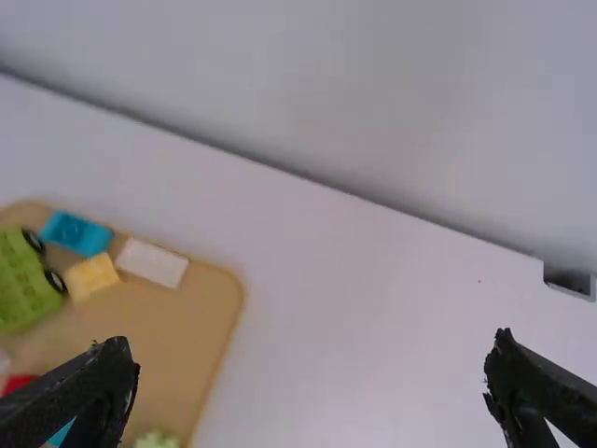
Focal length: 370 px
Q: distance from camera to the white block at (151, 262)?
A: 0.361 metres
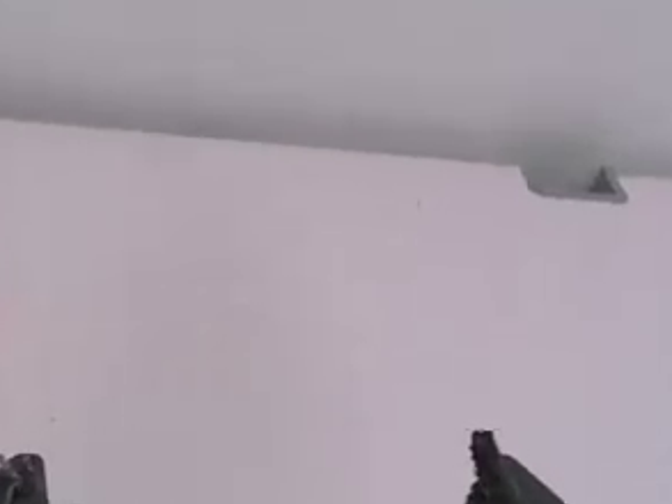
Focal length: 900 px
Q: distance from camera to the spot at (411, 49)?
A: 0.568 metres
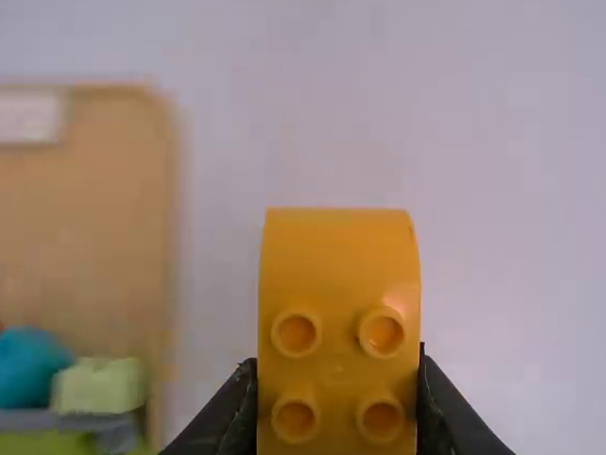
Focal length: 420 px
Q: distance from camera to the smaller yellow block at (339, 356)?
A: 0.079 metres
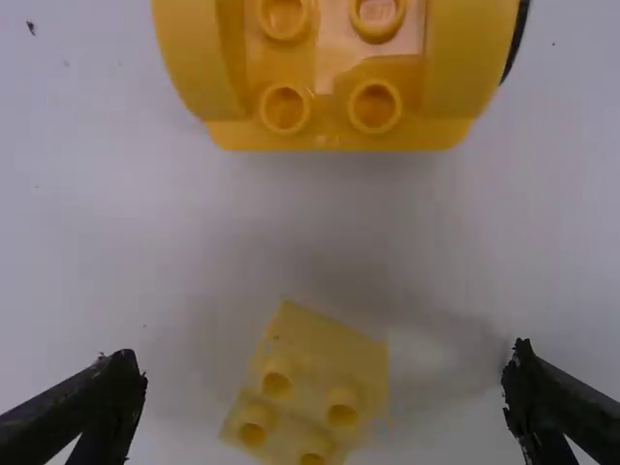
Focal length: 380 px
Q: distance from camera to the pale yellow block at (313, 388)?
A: 0.089 metres
